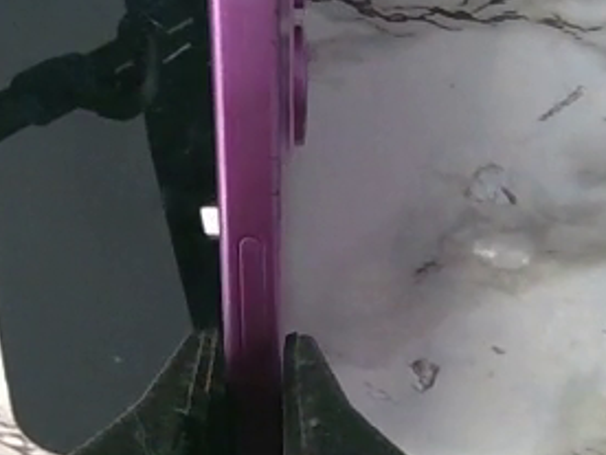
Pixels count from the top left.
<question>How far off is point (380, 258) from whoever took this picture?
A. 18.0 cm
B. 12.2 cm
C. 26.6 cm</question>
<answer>A.</answer>
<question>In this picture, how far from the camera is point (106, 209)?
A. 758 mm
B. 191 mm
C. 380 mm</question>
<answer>B.</answer>
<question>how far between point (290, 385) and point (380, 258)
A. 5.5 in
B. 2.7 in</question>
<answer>B.</answer>
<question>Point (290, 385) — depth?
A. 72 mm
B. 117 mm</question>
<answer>B.</answer>
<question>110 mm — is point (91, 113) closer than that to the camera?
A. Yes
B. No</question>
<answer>B.</answer>
